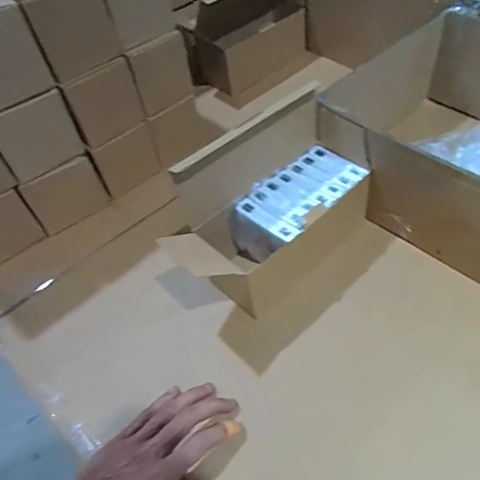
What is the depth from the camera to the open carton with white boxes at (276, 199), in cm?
49.3
